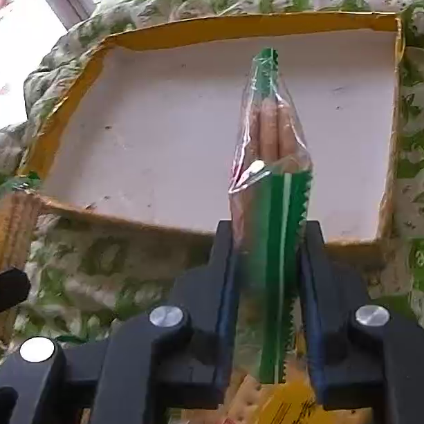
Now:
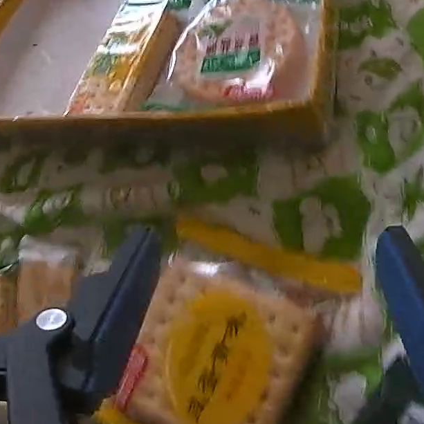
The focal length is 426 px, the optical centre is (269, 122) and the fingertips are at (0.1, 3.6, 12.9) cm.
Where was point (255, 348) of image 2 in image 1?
out of view
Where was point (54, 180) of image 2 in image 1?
[139, 269]
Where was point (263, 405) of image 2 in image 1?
out of view
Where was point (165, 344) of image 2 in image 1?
[252, 420]
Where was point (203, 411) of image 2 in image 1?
out of view
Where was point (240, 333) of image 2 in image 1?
[312, 413]
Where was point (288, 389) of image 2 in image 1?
out of view
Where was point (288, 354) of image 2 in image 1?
out of view
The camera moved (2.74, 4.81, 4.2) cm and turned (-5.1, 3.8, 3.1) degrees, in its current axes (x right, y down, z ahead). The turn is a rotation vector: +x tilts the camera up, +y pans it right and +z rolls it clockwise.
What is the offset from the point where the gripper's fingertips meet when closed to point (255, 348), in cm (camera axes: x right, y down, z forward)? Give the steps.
Same point in image 1: out of view, so can't triangulate
Depth ≈ 14.2 cm
Right of the camera ≈ -0.5 cm
Down from the camera ≈ 8.4 cm
From the fingertips = (right, down, depth) - fingertips = (-0.5, 8.4, 14.2) - (0.1, 3.6, 12.9) = (-0.6, 4.8, 1.3) cm
Between the fingers? no
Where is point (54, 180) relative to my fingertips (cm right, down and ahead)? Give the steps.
Same point in image 1: (139, 269)
Lens distortion: too large to triangulate
Depth ≈ 23.3 cm
Right of the camera ≈ -13.1 cm
Down from the camera ≈ 3.5 cm
From the fingertips = (right, down, depth) - fingertips = (-13.1, 3.5, 23.3) - (0.1, 3.6, 12.9) = (-13.2, -0.1, 10.4) cm
Between the fingers? no
